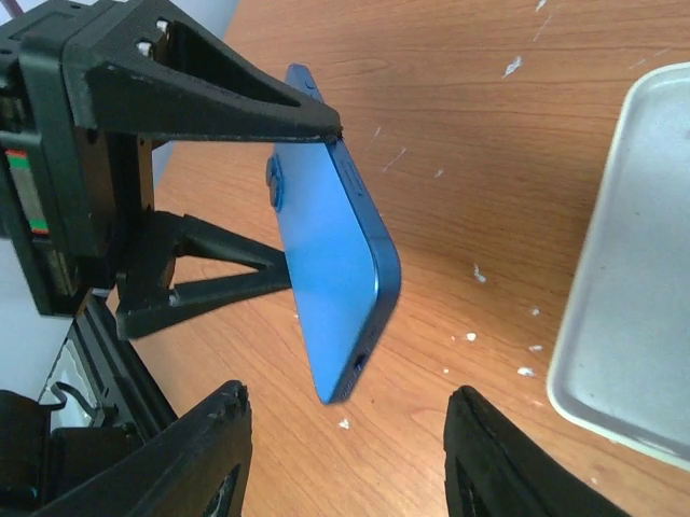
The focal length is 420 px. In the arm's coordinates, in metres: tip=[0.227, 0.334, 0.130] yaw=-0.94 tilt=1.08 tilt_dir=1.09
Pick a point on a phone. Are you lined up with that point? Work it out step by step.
Phone: pixel (341, 253)
Spot straight below the gripper: (533, 420)
Offset right in the picture ≈ -0.012 m
Offset up in the picture ≈ 0.043 m
Picture right, in the arm's axes = (cos(yaw), sin(yaw)) = (cos(-0.94), sin(-0.94)) = (0.590, -0.808)
Picture up, in the arm's axes = (-sin(yaw), cos(yaw)) = (0.808, 0.590)
Move = offset right × picture right + offset up × picture up = -0.012 × (0.590, -0.808) + 0.043 × (0.808, 0.590) = (0.028, 0.035) m
Goal = tip + move = (0.227, 0.334) + (0.028, 0.035) = (0.255, 0.369) m
Distance to move = √(0.028² + 0.035²) = 0.045 m
Lined up (within 0.02 m)? 0.045 ≥ 0.02, so no
